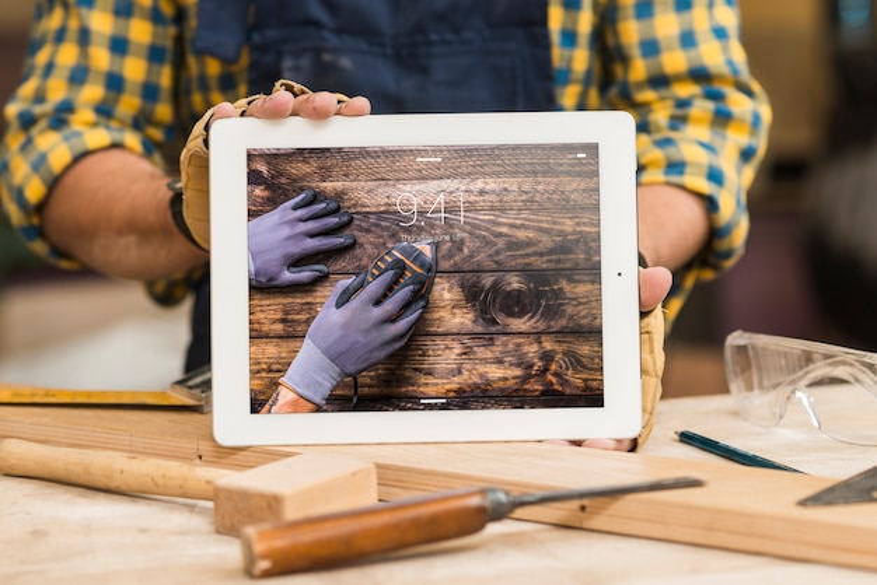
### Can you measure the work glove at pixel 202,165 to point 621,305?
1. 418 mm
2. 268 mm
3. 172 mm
2

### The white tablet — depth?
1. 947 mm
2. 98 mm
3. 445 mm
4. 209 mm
1

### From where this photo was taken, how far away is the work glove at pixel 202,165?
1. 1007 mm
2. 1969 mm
1

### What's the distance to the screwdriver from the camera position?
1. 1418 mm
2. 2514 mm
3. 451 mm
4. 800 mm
4

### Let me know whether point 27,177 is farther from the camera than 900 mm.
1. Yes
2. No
1

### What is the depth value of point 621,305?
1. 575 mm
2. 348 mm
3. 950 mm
3

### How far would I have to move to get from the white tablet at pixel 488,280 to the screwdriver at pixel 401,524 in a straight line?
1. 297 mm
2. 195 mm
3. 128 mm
2

